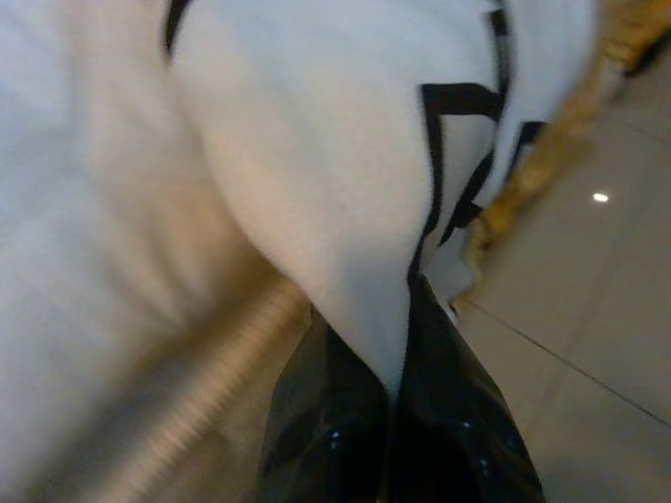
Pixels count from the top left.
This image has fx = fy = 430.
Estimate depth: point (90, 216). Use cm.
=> 13.0 cm
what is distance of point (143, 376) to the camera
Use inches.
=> 5.9 in
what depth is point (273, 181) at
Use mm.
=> 65 mm
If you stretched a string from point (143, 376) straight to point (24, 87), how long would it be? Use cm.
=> 10.0 cm
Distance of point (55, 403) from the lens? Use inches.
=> 5.1 in
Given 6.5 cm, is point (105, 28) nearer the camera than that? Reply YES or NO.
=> NO
